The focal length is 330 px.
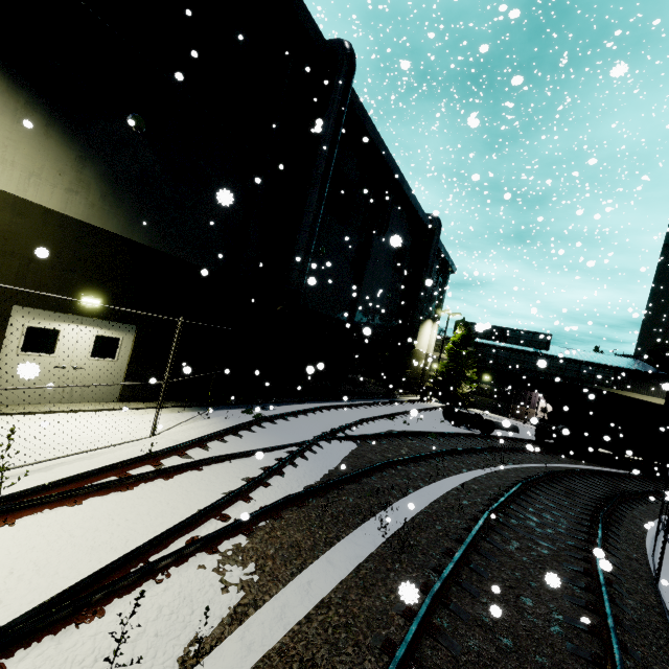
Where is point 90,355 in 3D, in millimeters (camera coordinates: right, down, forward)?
(-7092, 623, 9719)

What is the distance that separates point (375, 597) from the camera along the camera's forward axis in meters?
4.61

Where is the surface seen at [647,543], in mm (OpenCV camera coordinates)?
(8760, 5835, 9359)

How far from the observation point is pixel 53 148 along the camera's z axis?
815 cm

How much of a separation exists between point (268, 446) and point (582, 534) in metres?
8.40

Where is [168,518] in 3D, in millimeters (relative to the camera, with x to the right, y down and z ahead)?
(-2540, 2829, 5129)

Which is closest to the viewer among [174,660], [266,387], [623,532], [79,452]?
[174,660]

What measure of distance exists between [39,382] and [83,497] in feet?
18.1

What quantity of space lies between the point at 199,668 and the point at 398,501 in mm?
5845

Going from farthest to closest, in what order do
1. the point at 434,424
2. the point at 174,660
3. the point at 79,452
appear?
1. the point at 434,424
2. the point at 79,452
3. the point at 174,660

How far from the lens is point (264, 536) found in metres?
5.31

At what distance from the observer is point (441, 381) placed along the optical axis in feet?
116

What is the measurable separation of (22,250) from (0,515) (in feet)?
21.4

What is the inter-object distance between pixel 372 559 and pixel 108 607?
3.76 metres

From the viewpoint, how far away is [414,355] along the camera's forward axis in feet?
116

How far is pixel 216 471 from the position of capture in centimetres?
706

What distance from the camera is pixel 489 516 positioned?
7969mm

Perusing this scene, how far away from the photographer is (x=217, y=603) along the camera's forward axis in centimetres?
392

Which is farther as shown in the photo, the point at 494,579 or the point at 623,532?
the point at 623,532

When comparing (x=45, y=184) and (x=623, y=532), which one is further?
(x=623, y=532)

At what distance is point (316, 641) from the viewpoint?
3.76m

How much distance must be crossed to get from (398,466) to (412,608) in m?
6.14

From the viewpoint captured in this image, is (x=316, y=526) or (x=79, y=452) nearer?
(x=316, y=526)
